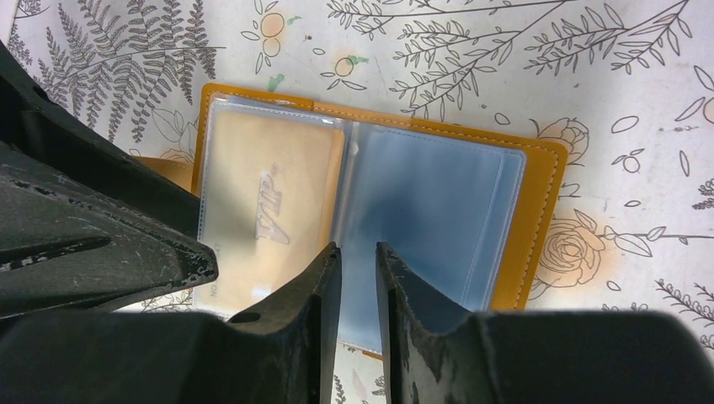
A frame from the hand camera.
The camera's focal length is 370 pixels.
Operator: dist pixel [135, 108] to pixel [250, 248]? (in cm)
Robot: 11.4 cm
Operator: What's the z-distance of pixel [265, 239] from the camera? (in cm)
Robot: 16.3 cm
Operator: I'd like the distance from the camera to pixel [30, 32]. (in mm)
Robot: 229 mm
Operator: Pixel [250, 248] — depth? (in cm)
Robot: 16.6 cm
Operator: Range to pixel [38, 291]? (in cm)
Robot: 11.1 cm
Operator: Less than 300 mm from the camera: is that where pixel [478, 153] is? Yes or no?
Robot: Yes
